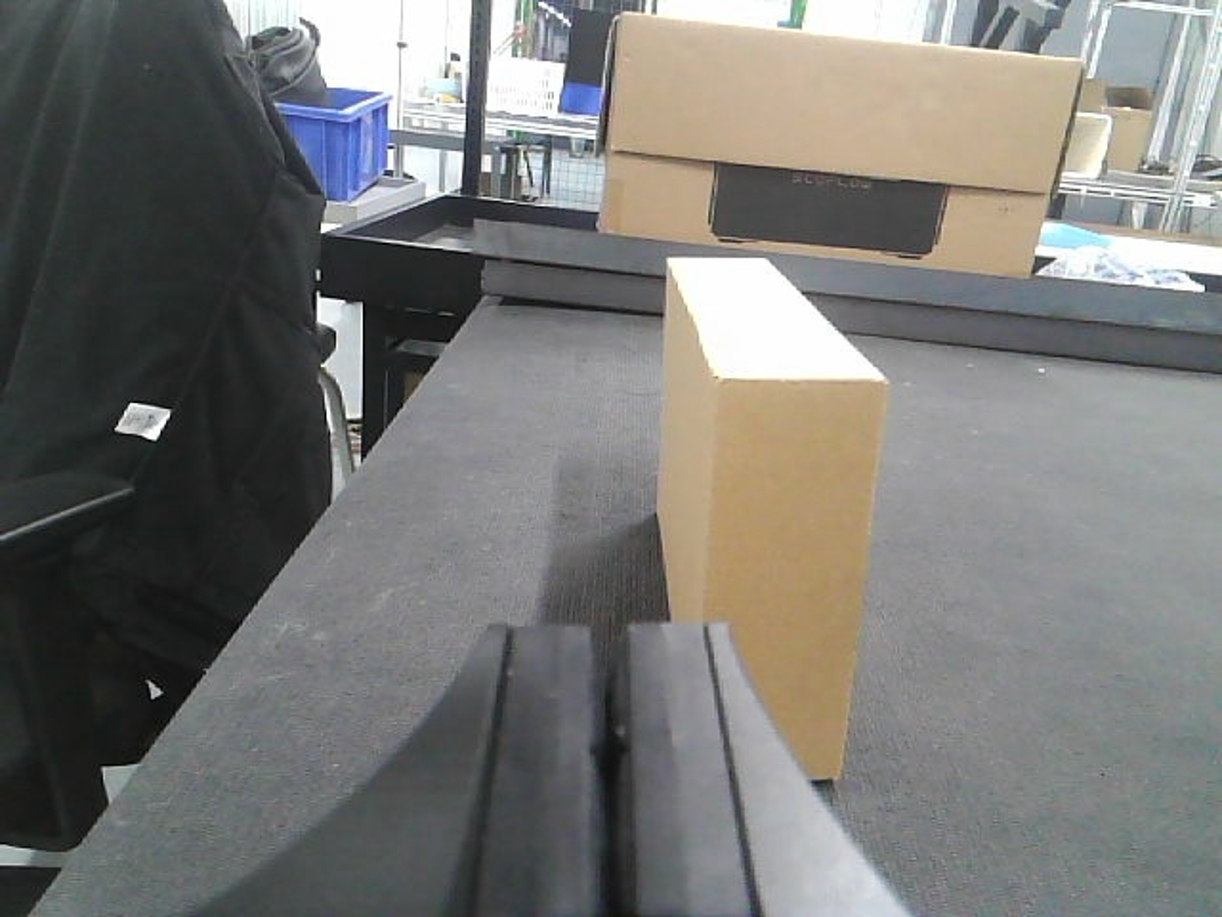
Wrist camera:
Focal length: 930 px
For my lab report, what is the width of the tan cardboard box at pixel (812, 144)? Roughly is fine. Probably around 21 cm.
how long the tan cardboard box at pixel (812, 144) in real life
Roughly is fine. 47 cm, roughly.
